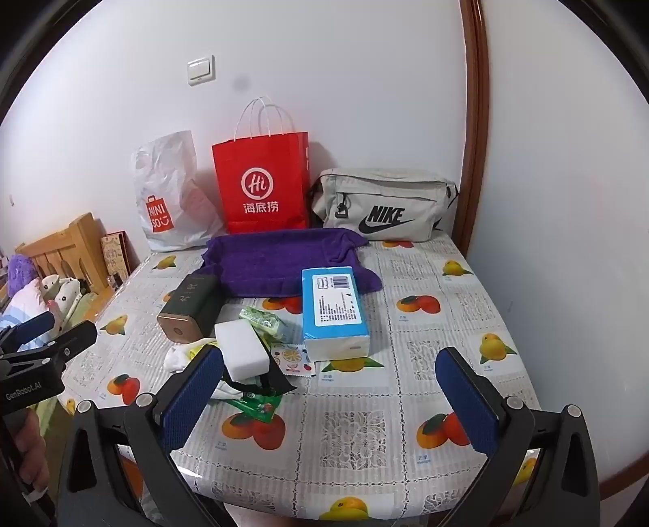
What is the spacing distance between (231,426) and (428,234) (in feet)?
2.046

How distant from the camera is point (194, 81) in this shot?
1.605 ft

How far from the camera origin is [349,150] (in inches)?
25.47

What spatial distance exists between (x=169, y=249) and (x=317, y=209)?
445mm

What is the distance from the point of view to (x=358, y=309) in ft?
1.176

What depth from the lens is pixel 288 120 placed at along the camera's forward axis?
1.945ft

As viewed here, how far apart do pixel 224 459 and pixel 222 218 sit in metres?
0.628

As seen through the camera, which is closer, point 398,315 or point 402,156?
point 398,315

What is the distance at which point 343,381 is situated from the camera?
32.1 centimetres

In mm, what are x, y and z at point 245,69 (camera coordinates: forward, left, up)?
(495, 236, 577)

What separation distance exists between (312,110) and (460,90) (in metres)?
0.450

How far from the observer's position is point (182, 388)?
0.072 meters

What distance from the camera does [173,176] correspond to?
49.5 centimetres

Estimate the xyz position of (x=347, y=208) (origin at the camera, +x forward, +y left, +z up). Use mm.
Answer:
(605, -43, 166)

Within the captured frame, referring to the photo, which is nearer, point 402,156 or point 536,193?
point 536,193

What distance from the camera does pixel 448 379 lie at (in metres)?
0.089

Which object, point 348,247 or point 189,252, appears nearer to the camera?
point 348,247

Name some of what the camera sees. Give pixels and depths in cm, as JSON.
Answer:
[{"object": "white sponge block", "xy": [241, 349], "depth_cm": 28.6}]
